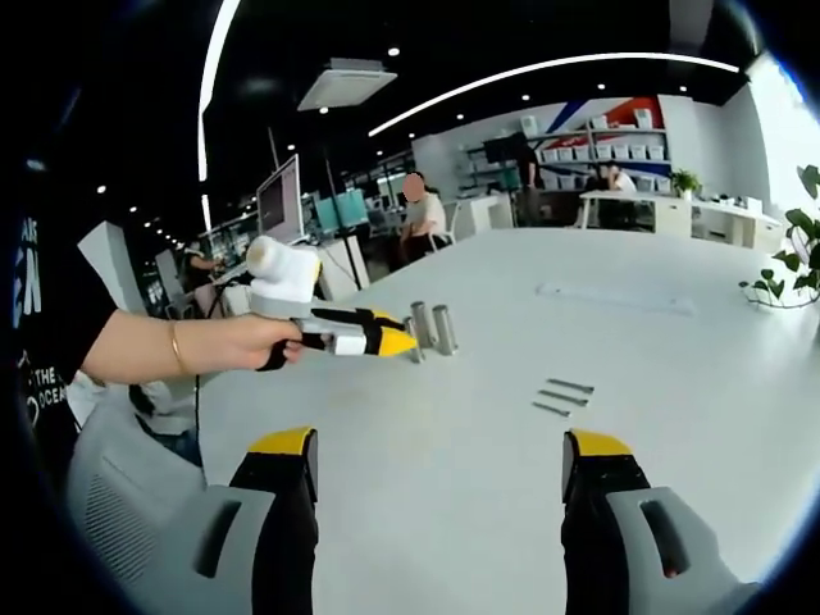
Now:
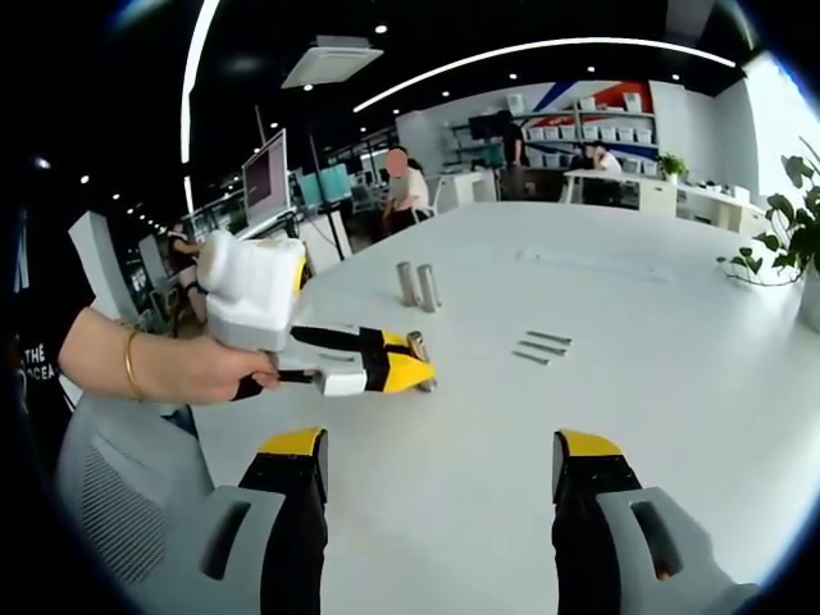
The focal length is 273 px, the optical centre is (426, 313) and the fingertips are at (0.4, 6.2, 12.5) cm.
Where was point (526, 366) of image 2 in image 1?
[547, 417]
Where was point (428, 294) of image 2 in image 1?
[444, 336]
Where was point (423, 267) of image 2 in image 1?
[439, 308]
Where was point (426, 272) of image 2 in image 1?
[441, 313]
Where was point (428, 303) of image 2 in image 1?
[444, 345]
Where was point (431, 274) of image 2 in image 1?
[447, 315]
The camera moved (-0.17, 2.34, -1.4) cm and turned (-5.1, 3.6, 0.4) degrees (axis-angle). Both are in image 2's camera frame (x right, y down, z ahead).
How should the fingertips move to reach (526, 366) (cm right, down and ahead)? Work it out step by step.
Same point in image 1: (547, 417)
Lens distortion: too large to triangulate
Depth by eye ≈ 25.3 cm
Right of the camera ≈ 9.8 cm
Down from the camera ≈ 5.3 cm
From the fingertips = (right, down, depth) − fingertips = (9.8, 5.3, 25.3) − (0.4, 6.2, 12.5) = (9.4, -0.9, 12.8) cm
Would closing now pinch that exact spot? no
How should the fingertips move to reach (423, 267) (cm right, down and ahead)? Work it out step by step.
Same point in image 1: (439, 308)
Lens distortion: small
With the camera's turn undone = (439, 308) rotated by (5.1, -3.6, -0.4) degrees = (422, 284)
Parallax in y = 284 − 267 = 17 px
Pixels from centre = 284 − 313 = -29 px
Depth = (focal length × move down − pixels from centre × move ahead) ÷ parallax = (273 × 2.34 − (-29) × (-1.4)) ÷ 17 = (638.82 − 40.6) ÷ 17 = 598.22 ÷ 17 = 35.2 cm
Right of the camera = (x − centre x) × depth ÷ focal length = (423 − 426) × 35.2 ÷ 273 = -0.4 cm
Down from the camera = (y − centre y) × depth ÷ focal length = (267 − 313) × 35.2 ÷ 273 = -5.9 cm
From the fingertips = (right, down, depth) − fingertips = (-0.4, -5.9, 35.2) − (0.4, 6.2, 12.5) = (-0.8, -12.1, 22.7) cm
Would closing now pinch that exact spot? no
